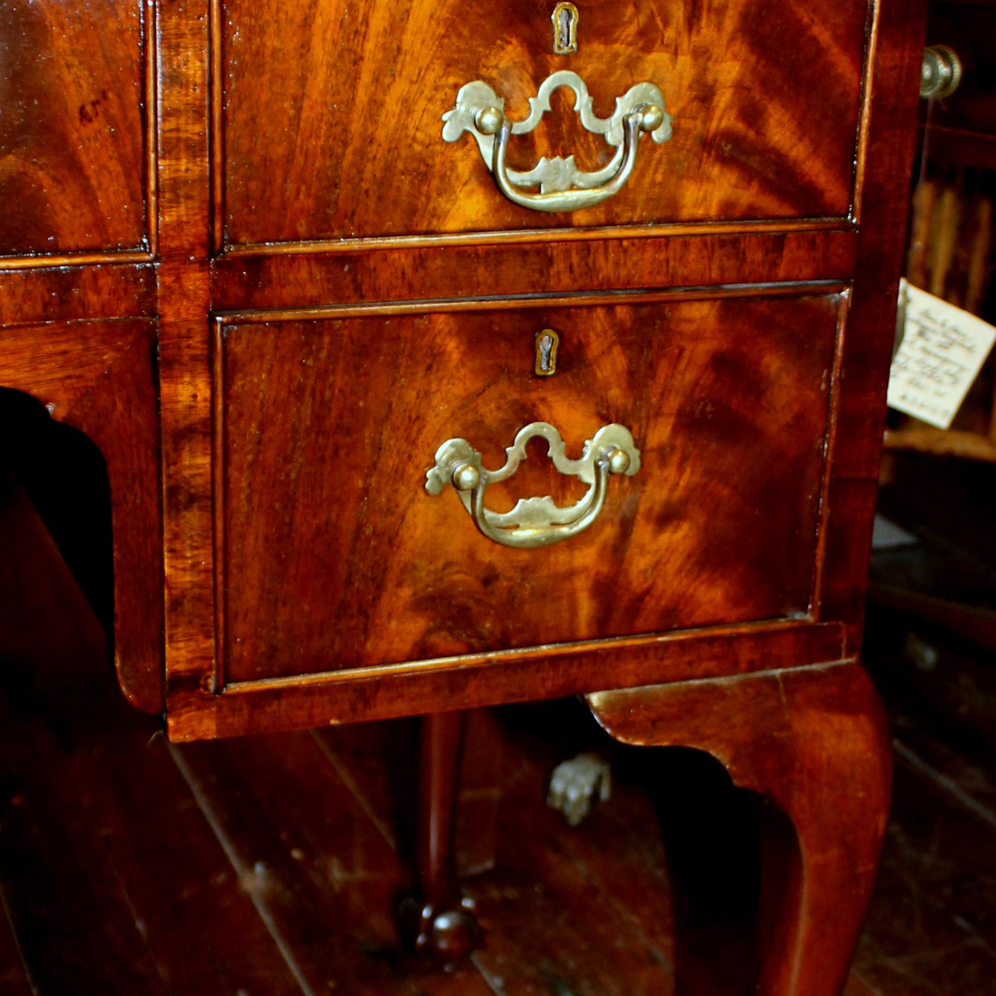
farther one between the turned table leg at pixel x=795, y=970 and the drawer front at pixel x=443, y=35 ... The turned table leg.
distance from camera to the spot at pixel x=249, y=132 ... 1.25m.
3D distance between the brass drawer pull at pixel x=559, y=171 and the drawer front at pixel x=443, y=35 ... 0.08m.
the brass drawer pull at pixel x=559, y=171 depth ... 1.30m.
range to the spot at pixel x=403, y=117 ... 1.27m.
the spot at pixel x=212, y=539-the spot at pixel x=661, y=805 closer to camera ... The spot at pixel x=212, y=539.
